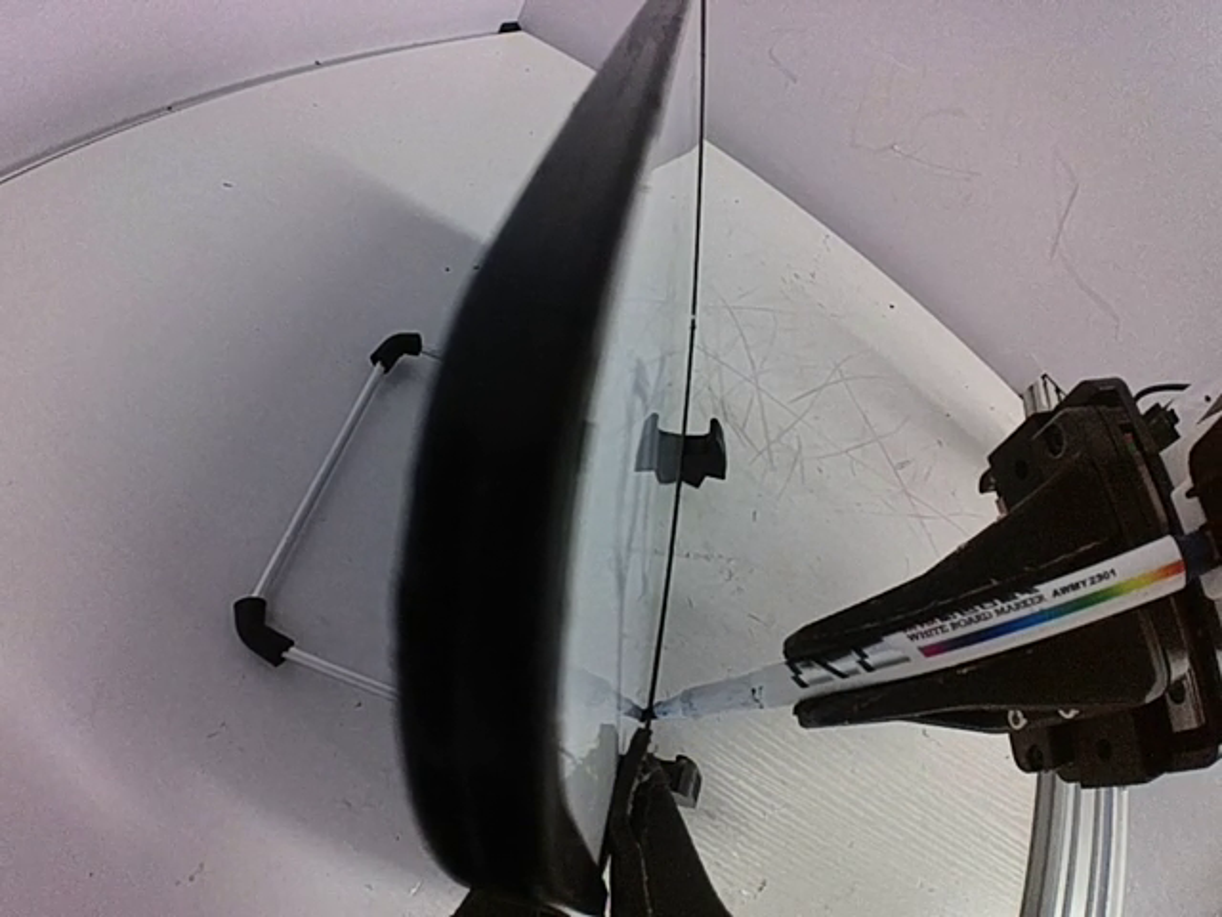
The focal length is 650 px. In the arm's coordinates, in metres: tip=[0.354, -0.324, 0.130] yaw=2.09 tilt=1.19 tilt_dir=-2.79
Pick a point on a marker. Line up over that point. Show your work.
Marker: pixel (1152, 572)
Where the gripper would land: (444, 839)
Error right in the image ≈ 0.092 m
Error up in the image ≈ 0.020 m
Image right, in the arm's axes = (cos(yaw), sin(yaw)) = (cos(2.09), sin(2.09)) = (-0.496, 0.868)
Image up, in the arm's axes = (-sin(yaw), cos(yaw)) = (-0.868, -0.496)
Move = error right × image right + error up × image up = 0.092 × (-0.496, 0.868) + 0.020 × (-0.868, -0.496) = (-0.063, 0.070) m
Goal = tip + move = (0.354, -0.324) + (-0.063, 0.070) = (0.291, -0.254) m
Distance to move = √((-0.063)² + 0.070²) = 0.094 m
Lined up before moving (within 0.02 m)? 0.094 ≥ 0.02, so no
